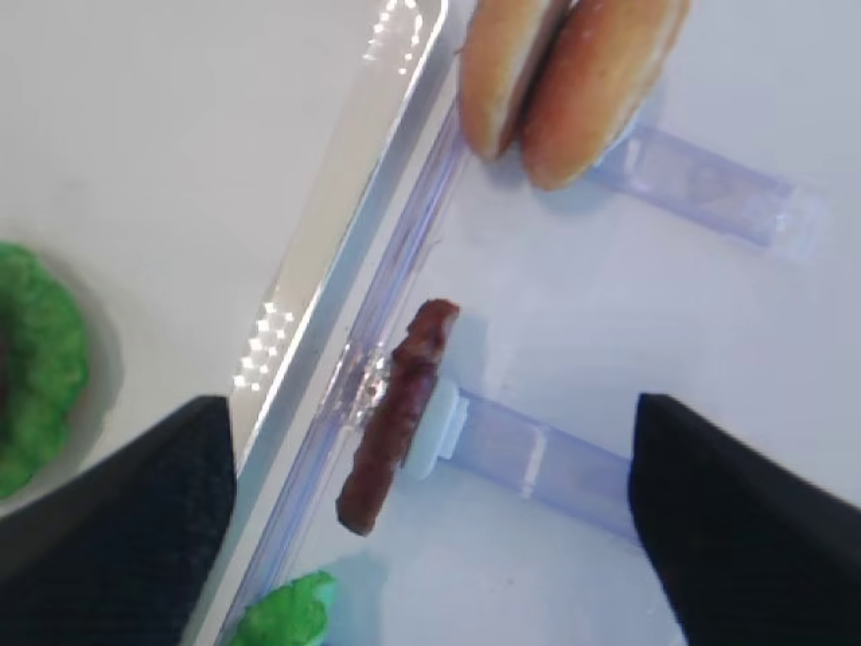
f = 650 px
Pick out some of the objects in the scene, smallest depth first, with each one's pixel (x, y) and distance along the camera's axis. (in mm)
1. brown toy sausage: [390, 429], 210 mm
2. hot dog bun: [506, 42], 224 mm
3. hot dog bun: [607, 55], 226 mm
4. green toy lettuce: [295, 614], 278 mm
5. green toy lettuce: [43, 358], 283 mm
6. clear plastic tray: [526, 536], 302 mm

